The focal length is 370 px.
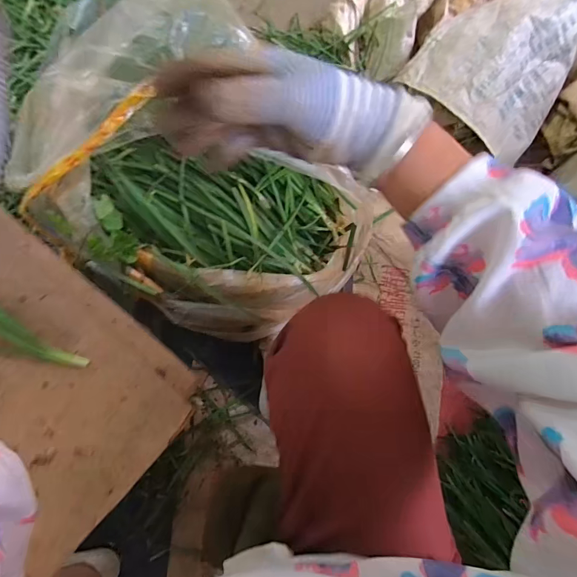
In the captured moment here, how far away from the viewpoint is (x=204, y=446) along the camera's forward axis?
72.4 cm

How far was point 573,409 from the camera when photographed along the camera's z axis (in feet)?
0.750

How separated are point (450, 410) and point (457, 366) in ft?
1.938

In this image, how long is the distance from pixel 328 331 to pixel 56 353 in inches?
11.38

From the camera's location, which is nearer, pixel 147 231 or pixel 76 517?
pixel 76 517

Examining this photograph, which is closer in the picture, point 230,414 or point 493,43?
point 230,414

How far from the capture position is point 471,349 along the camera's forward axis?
0.298 metres

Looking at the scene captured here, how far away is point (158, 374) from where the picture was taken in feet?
1.284

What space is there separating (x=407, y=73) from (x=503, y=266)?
0.723 metres

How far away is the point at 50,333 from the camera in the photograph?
369 mm

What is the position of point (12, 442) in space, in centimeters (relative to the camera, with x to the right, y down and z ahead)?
(-28.4, 15.8, 34.3)

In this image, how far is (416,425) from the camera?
1.039 feet

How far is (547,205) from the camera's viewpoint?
244 mm

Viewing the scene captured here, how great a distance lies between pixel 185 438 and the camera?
2.352 feet

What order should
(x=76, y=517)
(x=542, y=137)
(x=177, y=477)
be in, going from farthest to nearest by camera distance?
(x=542, y=137) > (x=177, y=477) > (x=76, y=517)

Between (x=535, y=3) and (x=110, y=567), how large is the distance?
1436 mm

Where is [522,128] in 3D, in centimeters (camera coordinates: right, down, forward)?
(49.5, -33.5, 85.6)

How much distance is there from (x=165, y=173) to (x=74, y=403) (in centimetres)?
36.6

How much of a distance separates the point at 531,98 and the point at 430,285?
802 millimetres

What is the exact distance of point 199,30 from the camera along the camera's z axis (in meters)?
0.563

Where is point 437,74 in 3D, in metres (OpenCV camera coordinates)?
(0.294, -0.421, 0.796)

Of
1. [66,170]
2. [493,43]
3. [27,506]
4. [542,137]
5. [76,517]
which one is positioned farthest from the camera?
[542,137]

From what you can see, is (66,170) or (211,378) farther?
(211,378)
